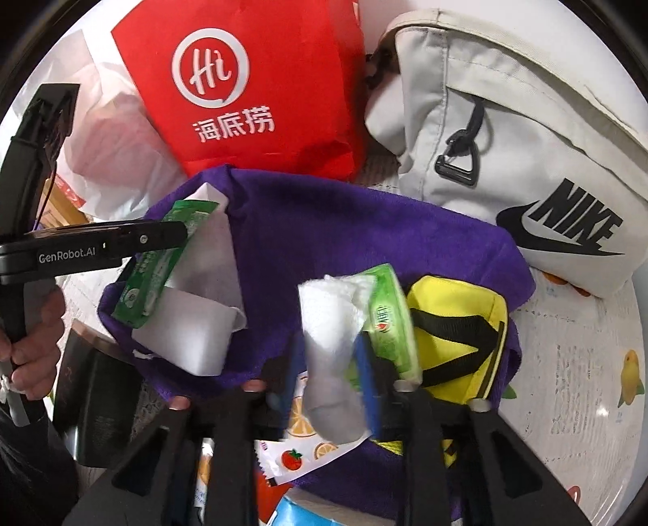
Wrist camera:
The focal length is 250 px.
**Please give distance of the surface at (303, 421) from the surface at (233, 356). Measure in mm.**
79 mm

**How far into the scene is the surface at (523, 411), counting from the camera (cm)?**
12.0 cm

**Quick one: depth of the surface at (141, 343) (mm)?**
144 mm

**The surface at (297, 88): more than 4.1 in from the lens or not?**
yes

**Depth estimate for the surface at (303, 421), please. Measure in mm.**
122 mm

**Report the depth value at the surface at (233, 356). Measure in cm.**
17.0 cm

